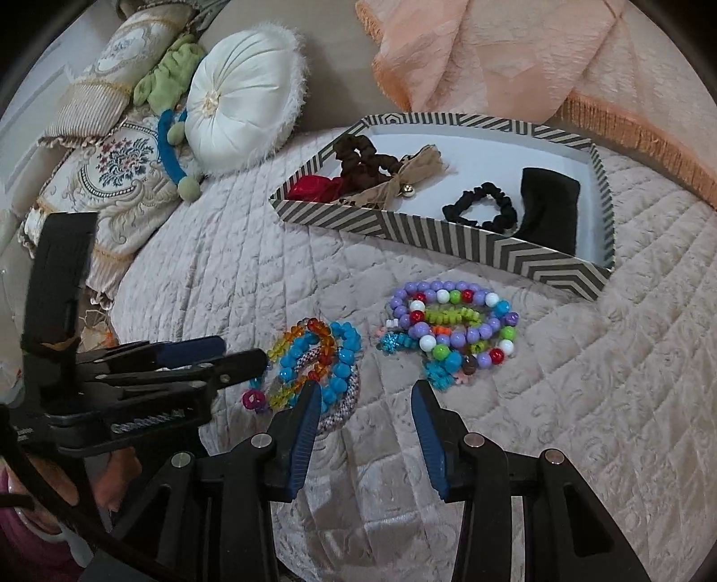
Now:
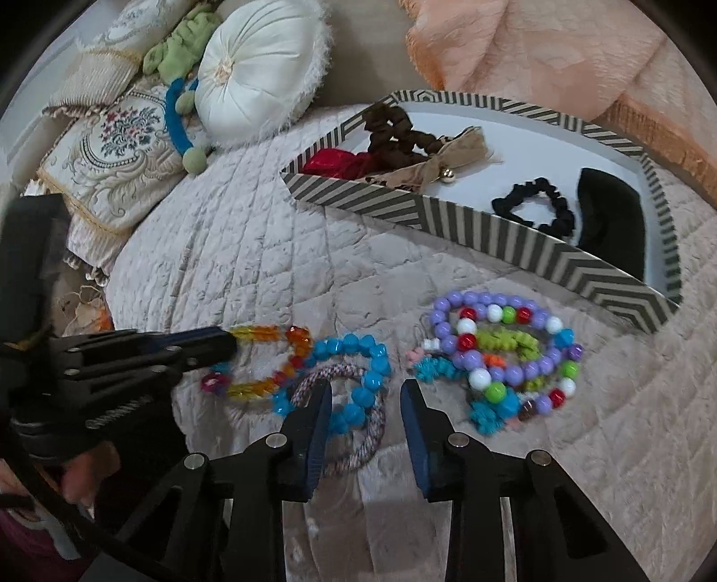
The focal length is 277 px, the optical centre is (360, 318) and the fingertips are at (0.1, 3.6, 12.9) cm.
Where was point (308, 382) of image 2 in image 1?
[300, 363]
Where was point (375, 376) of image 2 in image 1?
[347, 351]
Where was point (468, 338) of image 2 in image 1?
[417, 314]
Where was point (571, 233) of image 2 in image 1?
[513, 226]
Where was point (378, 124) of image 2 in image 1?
[346, 153]
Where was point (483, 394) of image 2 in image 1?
[431, 355]
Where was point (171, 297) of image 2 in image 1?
[180, 311]
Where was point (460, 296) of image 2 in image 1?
[415, 285]
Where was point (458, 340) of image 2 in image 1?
[410, 316]
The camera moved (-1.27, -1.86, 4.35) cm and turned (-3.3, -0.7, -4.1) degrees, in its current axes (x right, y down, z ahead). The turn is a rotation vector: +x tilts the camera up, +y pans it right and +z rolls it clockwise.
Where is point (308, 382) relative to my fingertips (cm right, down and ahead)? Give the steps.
In image 1: (300, 363)
Lens distortion: small
Without the rotation = (300, 363) rotated by (3.3, 0.7, 4.1) degrees = (301, 342)
Parallax in y = 342 - 382 = -40 px
Pixels from centre = 342 - 318 = 24 px
Depth = (focal length * move down - pixels from centre * move ahead) / parallax = (277 * (-1.86) - 24 * 4.35) / (-40) = (-515.22 - 104.4) / (-40) = -619.62 / (-40) = 15.5 cm
Right of the camera = (x - centre x) * depth / focal length = (308 - 360) * 15.5 / 277 = -2.9 cm
Down from the camera = (y - centre y) * depth / focal length = (382 - 318) * 15.5 / 277 = 3.6 cm
Offset = (right, down, depth) - fingertips = (-2.9, 3.6, 15.5) - (0.1, 3.6, 12.9) = (-3.0, 0.0, 2.6) cm
Between the fingers? no
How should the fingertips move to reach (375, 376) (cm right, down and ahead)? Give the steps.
In image 1: (347, 351)
Lens distortion: small
Without the rotation = (347, 351) rotated by (3.3, 0.7, 4.1) degrees = (349, 334)
Parallax in y = 334 - 376 = -42 px
Pixels from centre = 334 - 318 = 16 px
Depth = (focal length * move down - pixels from centre * move ahead) / parallax = (277 * (-1.86) - 16 * 4.35) / (-42) = (-515.22 - 69.6) / (-42) = -584.82 / (-42) = 13.9 cm
Right of the camera = (x - centre x) * depth / focal length = (375 - 360) * 13.9 / 277 = 0.8 cm
Down from the camera = (y - centre y) * depth / focal length = (376 - 318) * 13.9 / 277 = 2.9 cm
Offset = (right, down, depth) - fingertips = (0.8, 2.9, 13.9) - (0.1, 3.6, 12.9) = (0.7, -0.7, 1.0) cm
Between the fingers? maybe
